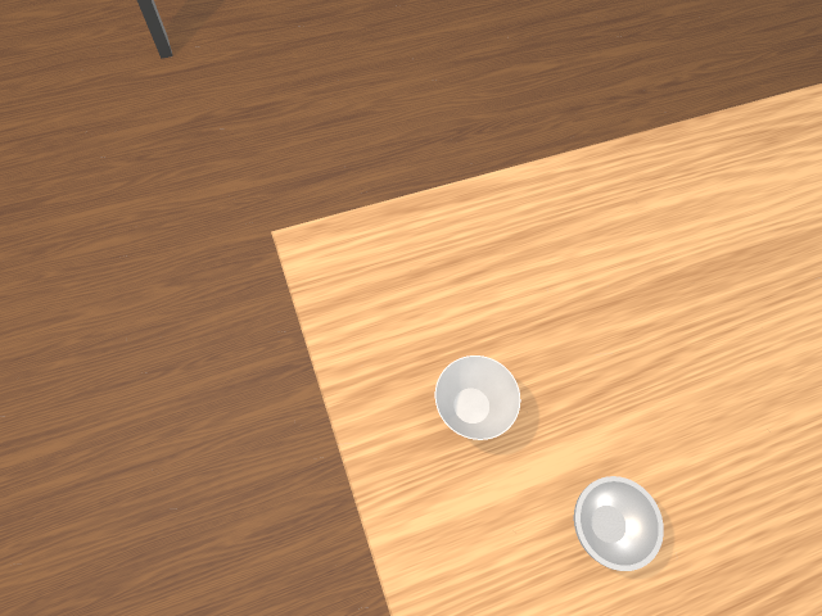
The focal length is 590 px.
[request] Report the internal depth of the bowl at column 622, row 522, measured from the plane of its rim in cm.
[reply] 2.8
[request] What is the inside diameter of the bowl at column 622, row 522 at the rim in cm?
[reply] 7.6
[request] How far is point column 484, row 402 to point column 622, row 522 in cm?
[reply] 18.2
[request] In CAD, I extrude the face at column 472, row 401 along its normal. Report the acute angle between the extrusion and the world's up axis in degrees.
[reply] 0
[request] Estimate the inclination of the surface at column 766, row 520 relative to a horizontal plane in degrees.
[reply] 0
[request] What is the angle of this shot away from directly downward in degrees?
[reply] 23
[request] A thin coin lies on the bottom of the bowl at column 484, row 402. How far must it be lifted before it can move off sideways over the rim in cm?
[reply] 3.9
